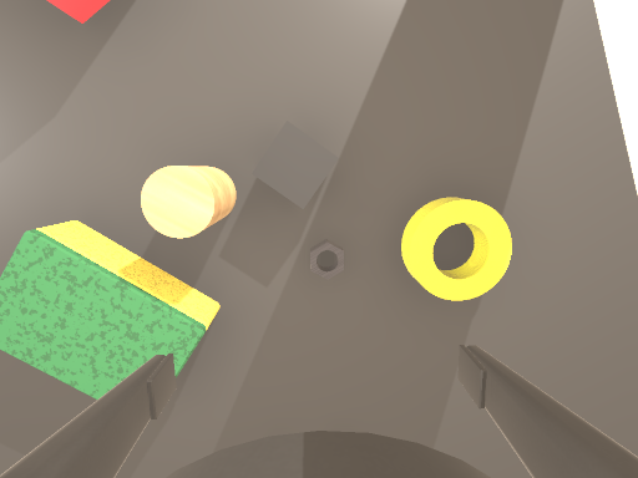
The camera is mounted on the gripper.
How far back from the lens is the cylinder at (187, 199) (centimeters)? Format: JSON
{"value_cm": 16.3}
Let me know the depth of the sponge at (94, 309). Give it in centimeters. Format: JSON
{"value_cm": 18.5}
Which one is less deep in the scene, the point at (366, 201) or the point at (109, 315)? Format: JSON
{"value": "point at (109, 315)"}
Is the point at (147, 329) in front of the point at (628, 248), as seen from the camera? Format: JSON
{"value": true}
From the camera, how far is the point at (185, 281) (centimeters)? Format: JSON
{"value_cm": 22.5}
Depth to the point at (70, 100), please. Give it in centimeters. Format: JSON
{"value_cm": 20.4}
